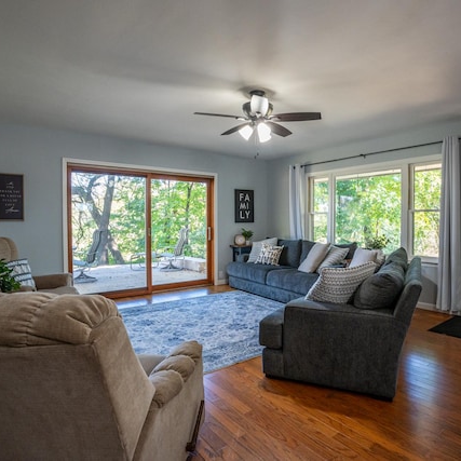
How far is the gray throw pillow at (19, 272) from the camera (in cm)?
306.2
